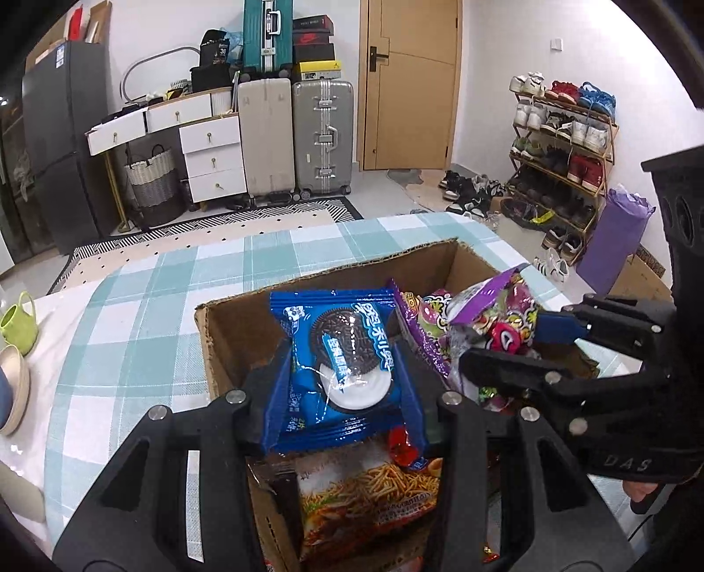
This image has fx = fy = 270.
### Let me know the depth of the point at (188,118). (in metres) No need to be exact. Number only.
1.27

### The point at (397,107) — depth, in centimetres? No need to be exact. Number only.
218

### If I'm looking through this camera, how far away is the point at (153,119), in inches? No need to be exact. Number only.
46

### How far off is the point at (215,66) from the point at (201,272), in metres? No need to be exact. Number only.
1.73

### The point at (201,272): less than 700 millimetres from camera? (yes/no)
Yes

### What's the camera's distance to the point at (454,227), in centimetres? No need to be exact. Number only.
53

